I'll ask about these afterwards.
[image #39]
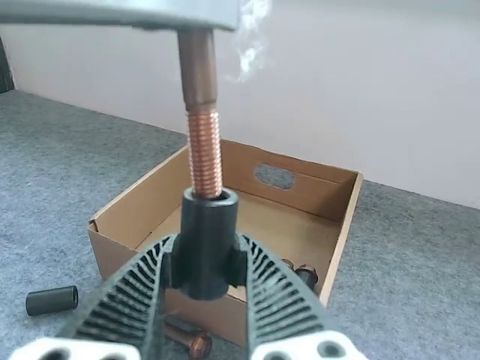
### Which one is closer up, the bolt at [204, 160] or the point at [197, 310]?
the bolt at [204, 160]

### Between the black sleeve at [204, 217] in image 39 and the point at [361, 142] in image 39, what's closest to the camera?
the black sleeve at [204, 217] in image 39

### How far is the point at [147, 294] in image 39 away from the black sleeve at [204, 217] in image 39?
0.026m

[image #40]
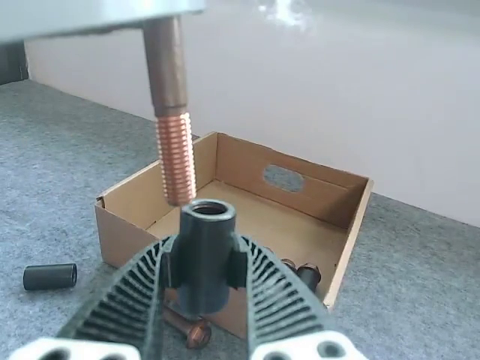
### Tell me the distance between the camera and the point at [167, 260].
0.110m

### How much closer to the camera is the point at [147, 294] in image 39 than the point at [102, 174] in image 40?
0.325m

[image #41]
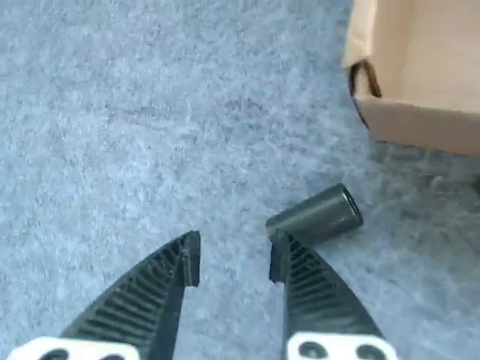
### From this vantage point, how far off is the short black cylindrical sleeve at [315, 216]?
0.140m

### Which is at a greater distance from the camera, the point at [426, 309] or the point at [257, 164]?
the point at [257, 164]

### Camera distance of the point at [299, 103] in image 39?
0.448m

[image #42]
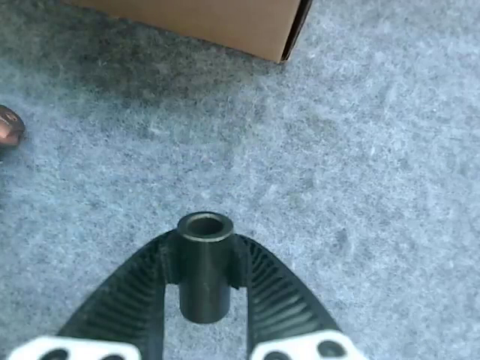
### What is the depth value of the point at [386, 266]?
0.161m

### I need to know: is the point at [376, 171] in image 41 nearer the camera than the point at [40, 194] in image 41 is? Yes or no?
yes

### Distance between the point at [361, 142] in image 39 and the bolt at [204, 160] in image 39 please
0.380m

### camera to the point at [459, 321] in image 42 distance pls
0.159m

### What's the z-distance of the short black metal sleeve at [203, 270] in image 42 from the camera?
0.109m

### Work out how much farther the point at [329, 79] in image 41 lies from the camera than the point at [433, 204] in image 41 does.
0.026m

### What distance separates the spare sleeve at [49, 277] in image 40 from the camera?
0.254m

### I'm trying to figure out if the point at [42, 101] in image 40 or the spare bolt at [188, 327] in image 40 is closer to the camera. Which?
the spare bolt at [188, 327] in image 40

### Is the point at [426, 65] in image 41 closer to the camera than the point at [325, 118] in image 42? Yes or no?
yes

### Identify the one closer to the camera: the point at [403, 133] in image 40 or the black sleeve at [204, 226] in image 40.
the black sleeve at [204, 226] in image 40

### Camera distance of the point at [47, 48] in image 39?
0.611m

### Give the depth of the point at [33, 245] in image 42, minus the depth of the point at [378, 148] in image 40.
-0.272m

